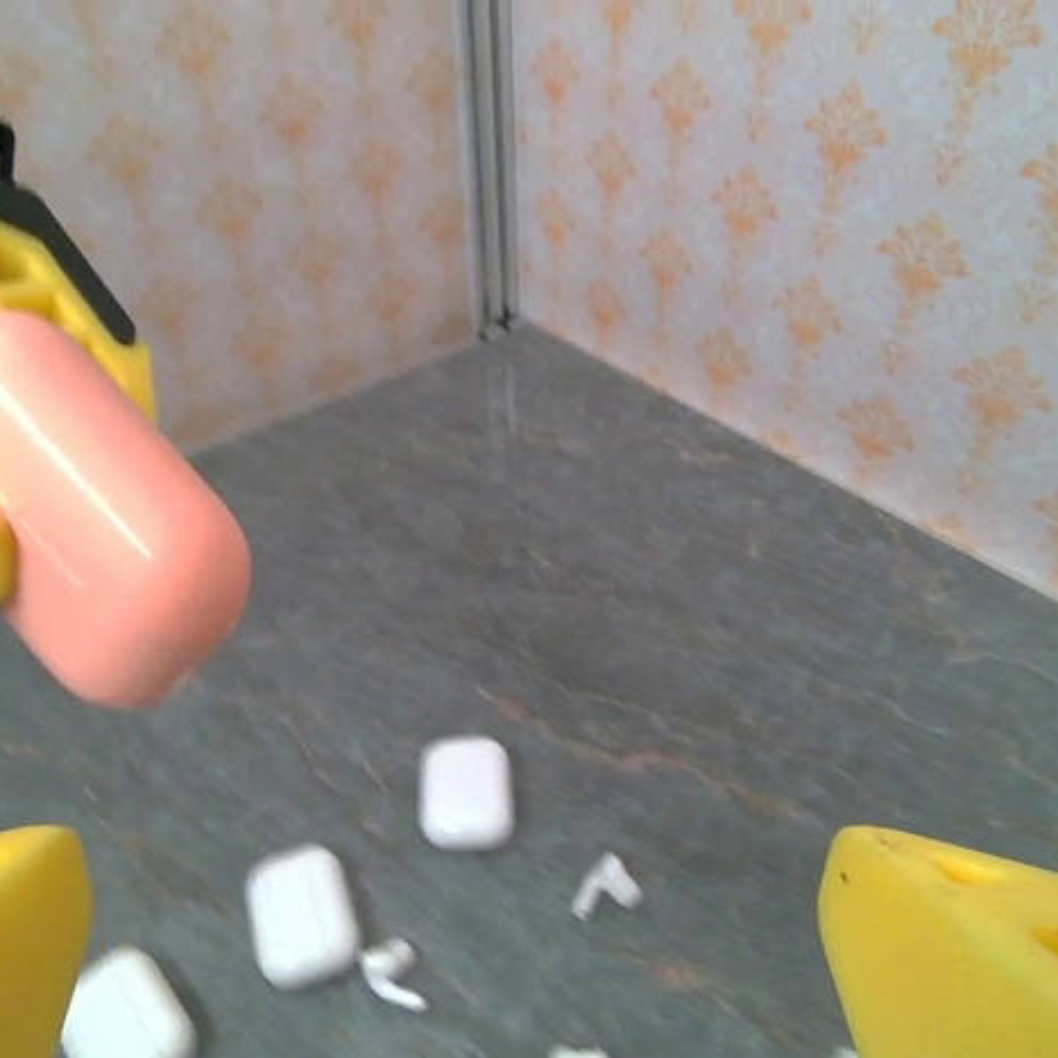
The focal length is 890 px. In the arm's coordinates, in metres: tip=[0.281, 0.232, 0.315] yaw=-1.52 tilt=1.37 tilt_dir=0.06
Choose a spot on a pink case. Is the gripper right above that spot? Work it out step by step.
Pink case: at (134, 567)
Spot straight below the gripper: below the image
Error right in the image ≈ -0.044 m
Error up in the image ≈ 0.040 m
Image right, in the arm's axes = (cos(yaw), sin(yaw)) = (cos(-1.52), sin(-1.52)) = (0.051, -0.999)
Image up, in the arm's axes = (-sin(yaw), cos(yaw)) = (0.999, 0.051)
Move = error right × image right + error up × image up = -0.044 × (0.051, -0.999) + 0.040 × (0.999, 0.051) = (0.038, 0.046) m
New position = tip + move = (0.281, 0.232) + (0.038, 0.046) = (0.319, 0.278) m
Distance to move = √(0.038² + 0.046²) = 0.060 m
Lined up (within 0.02 m)? 0.060 ≥ 0.02, so no
